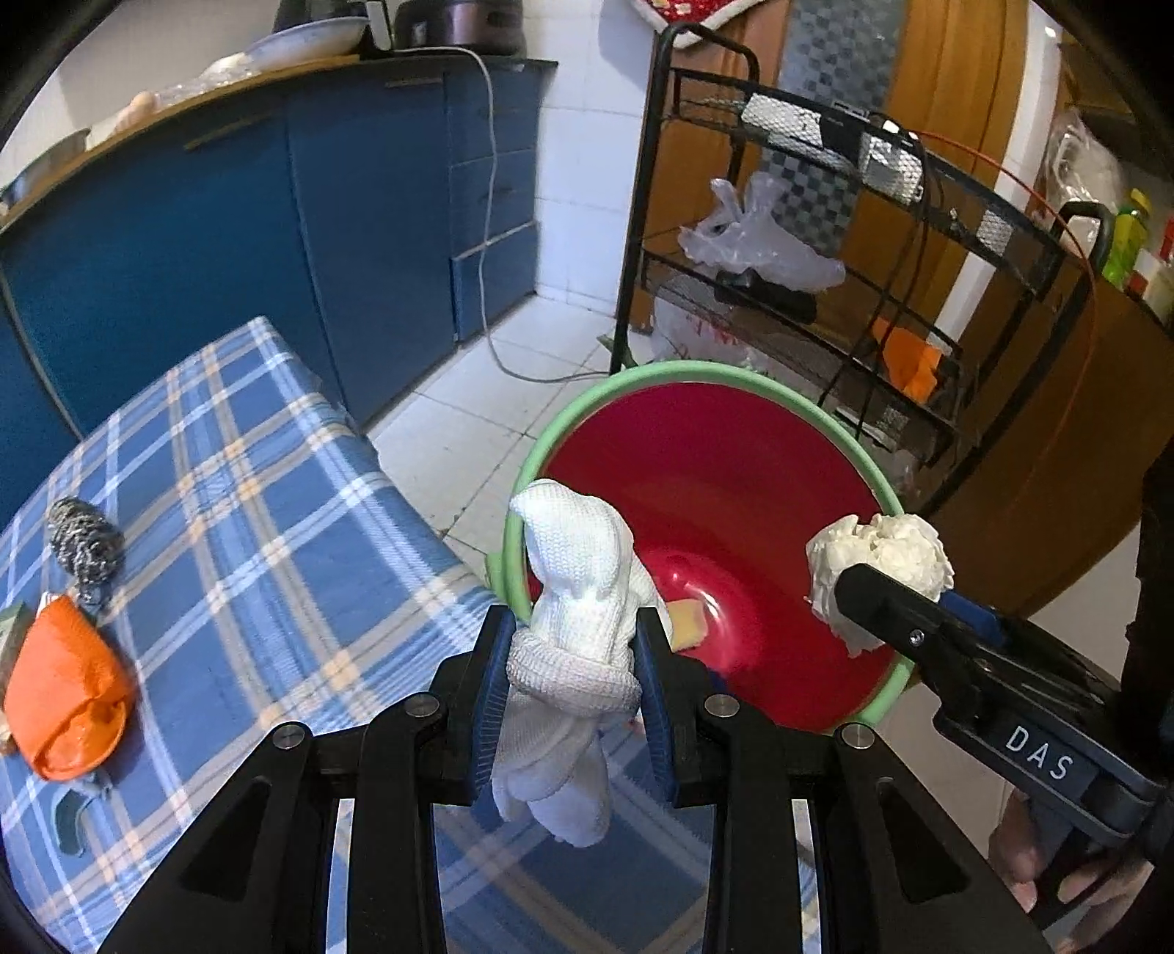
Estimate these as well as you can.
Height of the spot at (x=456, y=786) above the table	0.08 meters.
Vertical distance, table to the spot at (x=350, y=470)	0.00 meters.
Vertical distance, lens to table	0.16 meters.
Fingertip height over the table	0.03 meters.
